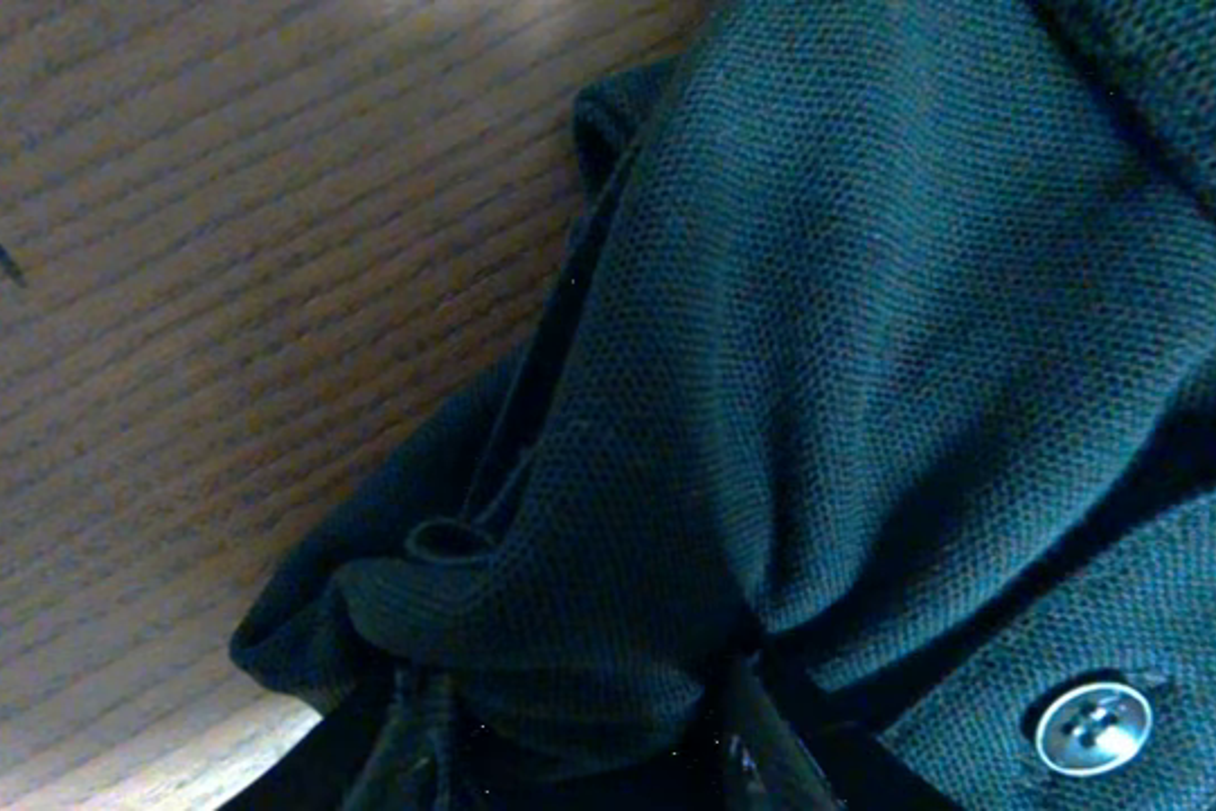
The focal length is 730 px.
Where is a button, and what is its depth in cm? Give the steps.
Position in the image: (1091, 726)
Opposite edges: (1037, 751), (1150, 706)
Size in pixels = sqrt((1150 - 1037)^2 + (751 - 706)^2) = 122 px
Real size ≈ 1.6 cm
Distance = focal length * real size / size in pixels = 730 * 1.6 / 122 = 9.6 cm
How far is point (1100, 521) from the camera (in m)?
0.089
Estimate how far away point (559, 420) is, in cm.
7.7
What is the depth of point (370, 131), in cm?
8.7
